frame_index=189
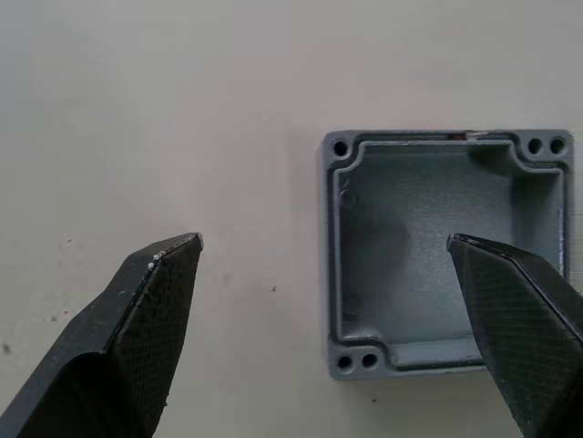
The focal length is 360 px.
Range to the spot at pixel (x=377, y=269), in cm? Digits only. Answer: 11.8
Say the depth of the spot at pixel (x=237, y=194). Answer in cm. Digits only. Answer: 11.9
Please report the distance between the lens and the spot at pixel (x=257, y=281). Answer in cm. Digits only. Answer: 11.8
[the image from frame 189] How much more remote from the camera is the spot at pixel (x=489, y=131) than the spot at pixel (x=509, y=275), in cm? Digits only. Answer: 3.7
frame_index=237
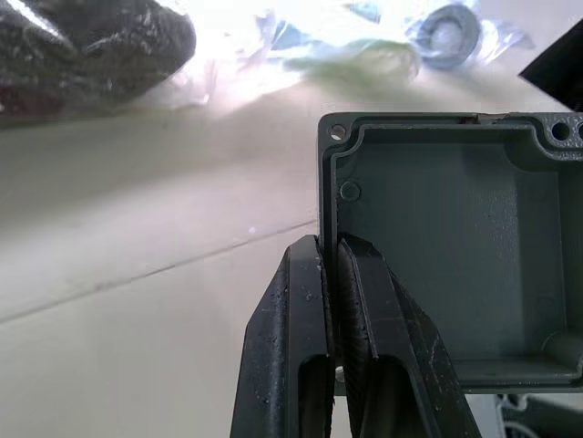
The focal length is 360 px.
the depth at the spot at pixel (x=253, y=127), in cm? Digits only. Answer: 30.9
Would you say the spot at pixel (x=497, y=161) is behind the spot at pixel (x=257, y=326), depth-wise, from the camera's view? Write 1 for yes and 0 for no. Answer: 1
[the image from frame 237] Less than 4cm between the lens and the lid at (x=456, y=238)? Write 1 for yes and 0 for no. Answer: 0
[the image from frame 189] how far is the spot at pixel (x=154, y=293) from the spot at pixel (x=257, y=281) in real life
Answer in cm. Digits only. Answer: 5.3
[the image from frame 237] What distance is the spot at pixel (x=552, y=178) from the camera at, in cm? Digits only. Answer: 10.6
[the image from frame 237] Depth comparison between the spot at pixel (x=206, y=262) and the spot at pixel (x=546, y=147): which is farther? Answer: spot at pixel (x=206, y=262)
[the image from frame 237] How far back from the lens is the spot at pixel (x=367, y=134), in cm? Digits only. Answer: 9.7
